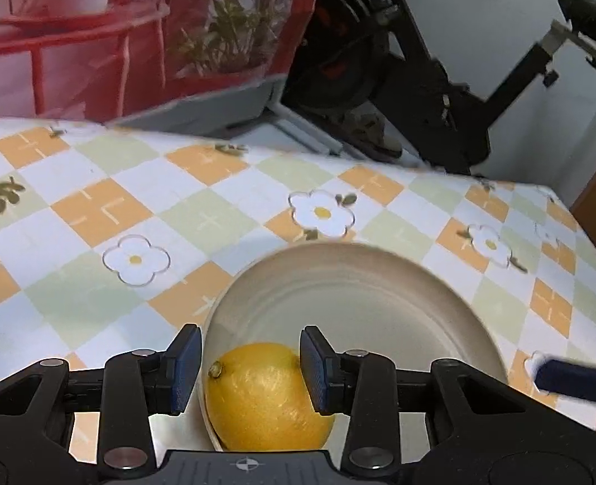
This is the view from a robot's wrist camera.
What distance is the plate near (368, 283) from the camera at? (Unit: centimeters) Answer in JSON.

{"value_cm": 28.3}

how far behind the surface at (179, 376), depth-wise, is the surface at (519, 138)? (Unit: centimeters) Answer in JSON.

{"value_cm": 113.6}

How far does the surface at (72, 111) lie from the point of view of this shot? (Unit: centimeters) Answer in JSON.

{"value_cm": 70.1}

